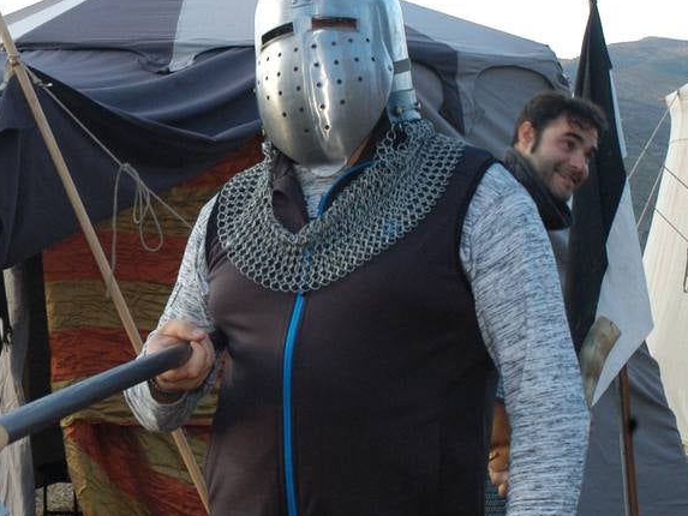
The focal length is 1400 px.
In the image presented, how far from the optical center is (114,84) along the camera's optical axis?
14.7 ft

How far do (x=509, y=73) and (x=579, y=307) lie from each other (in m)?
1.64

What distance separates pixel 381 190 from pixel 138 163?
2564mm

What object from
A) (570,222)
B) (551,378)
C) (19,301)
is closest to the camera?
(551,378)

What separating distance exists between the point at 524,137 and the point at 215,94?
143cm

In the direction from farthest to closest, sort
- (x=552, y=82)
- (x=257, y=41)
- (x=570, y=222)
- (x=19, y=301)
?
(x=552, y=82), (x=19, y=301), (x=570, y=222), (x=257, y=41)

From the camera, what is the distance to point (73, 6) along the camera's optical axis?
5.23 metres

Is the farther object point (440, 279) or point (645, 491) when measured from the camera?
point (645, 491)

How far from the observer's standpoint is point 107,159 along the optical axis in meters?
4.09

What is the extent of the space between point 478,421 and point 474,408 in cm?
2

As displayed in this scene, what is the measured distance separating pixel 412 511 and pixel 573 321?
2.34 metres

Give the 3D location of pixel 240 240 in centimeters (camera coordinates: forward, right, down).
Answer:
(177, -13, -2)

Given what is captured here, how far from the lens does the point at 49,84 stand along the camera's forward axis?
3887 mm

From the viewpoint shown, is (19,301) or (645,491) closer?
(19,301)

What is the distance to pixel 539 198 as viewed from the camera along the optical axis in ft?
10.1

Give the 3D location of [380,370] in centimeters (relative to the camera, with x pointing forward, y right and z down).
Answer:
(160, 4, 13)

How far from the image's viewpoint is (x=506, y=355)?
1572 millimetres

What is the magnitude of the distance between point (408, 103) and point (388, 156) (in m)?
0.12

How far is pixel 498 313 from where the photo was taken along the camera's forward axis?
157cm

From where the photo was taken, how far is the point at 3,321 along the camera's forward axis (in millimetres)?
4553

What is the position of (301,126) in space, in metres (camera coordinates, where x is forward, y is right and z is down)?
(1.76, -0.05, -0.16)

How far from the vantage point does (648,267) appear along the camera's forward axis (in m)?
9.42

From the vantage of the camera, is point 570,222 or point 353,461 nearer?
point 353,461
